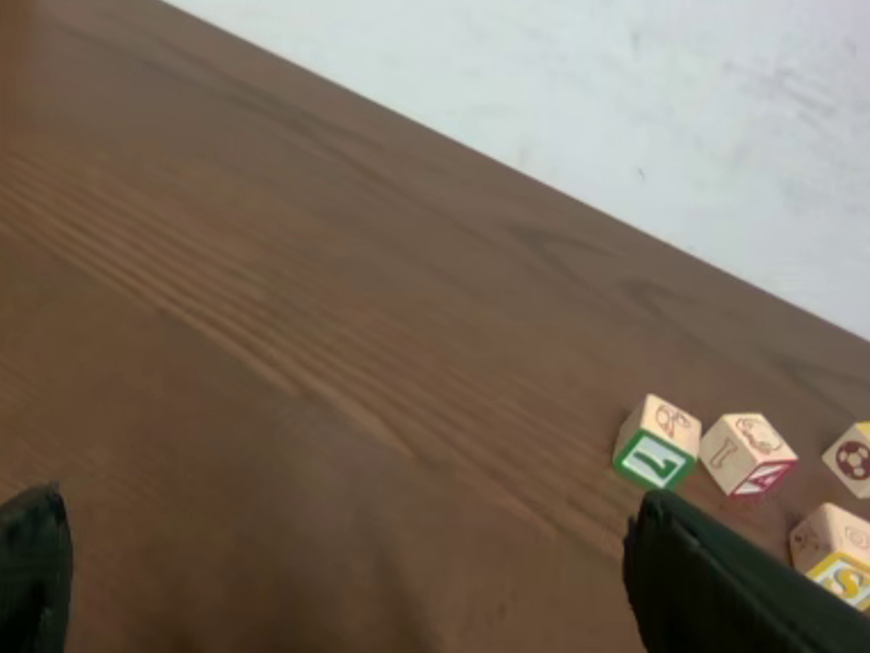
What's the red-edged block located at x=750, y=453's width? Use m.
0.040 m.

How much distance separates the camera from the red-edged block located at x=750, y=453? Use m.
0.364 m.

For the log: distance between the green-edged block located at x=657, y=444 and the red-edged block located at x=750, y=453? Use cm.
5.3 cm.

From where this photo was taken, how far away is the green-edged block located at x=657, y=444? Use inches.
13.9 in.

